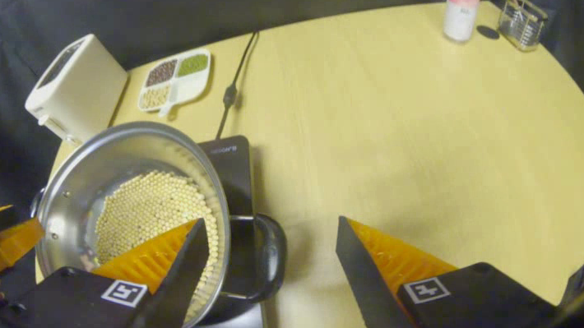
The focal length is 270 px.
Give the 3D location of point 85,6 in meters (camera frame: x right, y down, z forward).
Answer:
(-0.424, -0.343, 0.317)

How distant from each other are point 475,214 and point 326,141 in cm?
21.2

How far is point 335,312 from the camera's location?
229 mm

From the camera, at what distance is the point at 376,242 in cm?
12.3

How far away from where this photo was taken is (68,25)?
13.45 inches

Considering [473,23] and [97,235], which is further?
[473,23]

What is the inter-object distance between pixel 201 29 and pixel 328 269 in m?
0.533

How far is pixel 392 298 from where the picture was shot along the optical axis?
0.079 meters

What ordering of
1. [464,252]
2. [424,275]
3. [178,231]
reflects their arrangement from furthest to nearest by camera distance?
[464,252] > [178,231] > [424,275]

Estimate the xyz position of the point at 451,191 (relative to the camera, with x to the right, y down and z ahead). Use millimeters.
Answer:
(181, 44, 262)

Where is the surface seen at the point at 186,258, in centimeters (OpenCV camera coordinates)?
(-4.8, 5.3, 11.0)

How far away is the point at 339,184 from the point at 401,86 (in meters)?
0.188

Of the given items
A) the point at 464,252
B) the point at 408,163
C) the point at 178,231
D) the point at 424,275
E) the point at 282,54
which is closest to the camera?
the point at 424,275

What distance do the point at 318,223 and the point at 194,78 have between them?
34.8 cm

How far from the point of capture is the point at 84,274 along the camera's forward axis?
6.8 centimetres

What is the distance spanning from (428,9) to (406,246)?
58.2 centimetres

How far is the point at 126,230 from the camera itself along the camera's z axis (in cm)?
25.7

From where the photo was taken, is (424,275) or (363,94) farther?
(363,94)

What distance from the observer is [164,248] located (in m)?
0.112

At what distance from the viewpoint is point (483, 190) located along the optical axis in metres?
0.252

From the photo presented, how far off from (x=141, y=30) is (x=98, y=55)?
0.115 meters

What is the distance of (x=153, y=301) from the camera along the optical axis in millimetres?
72

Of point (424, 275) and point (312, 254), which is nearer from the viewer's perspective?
point (424, 275)
